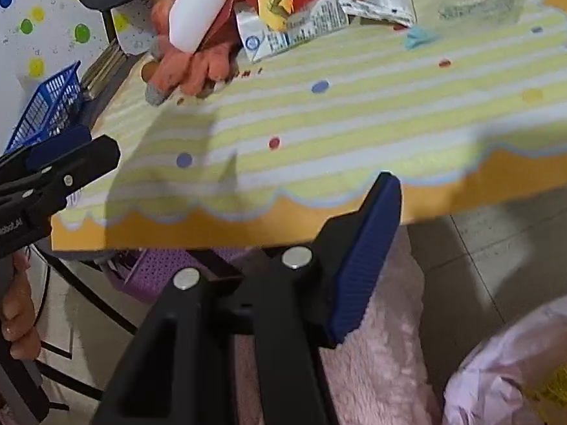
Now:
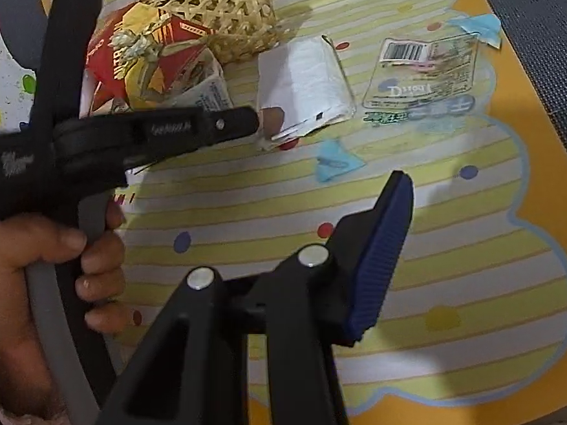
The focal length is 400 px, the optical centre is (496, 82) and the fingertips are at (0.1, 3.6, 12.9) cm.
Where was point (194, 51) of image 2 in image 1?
out of view
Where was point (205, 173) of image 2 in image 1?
[323, 49]
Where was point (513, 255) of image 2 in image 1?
out of view
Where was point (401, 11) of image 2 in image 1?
out of view
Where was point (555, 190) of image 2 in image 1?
out of view
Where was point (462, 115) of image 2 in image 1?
[525, 6]
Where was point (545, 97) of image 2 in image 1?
out of view
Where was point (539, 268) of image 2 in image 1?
out of view
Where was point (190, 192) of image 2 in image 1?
[313, 60]
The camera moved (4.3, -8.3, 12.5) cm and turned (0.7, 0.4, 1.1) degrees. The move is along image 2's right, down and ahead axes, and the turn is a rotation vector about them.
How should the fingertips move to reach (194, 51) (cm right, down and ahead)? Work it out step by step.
In image 1: out of view, so can't triangulate
Depth by eye: about 23.2 cm
Right of the camera: about -22.2 cm
Down from the camera: about -2.3 cm
From the fingertips = (right, down, depth) - fingertips = (-22.2, -2.3, 23.2) - (0.1, 3.6, 12.9) = (-22.3, -5.9, 10.3) cm
Between the fingers? no
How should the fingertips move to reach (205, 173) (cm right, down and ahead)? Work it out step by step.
In image 1: (323, 49)
Lens distortion: too large to triangulate
Depth by eye: about 20.8 cm
Right of the camera: about -19.2 cm
Down from the camera: about 6.0 cm
From the fingertips = (right, down, depth) - fingertips = (-19.2, 6.0, 20.8) - (0.1, 3.6, 12.9) = (-19.3, 2.4, 7.9) cm
Between the fingers? no
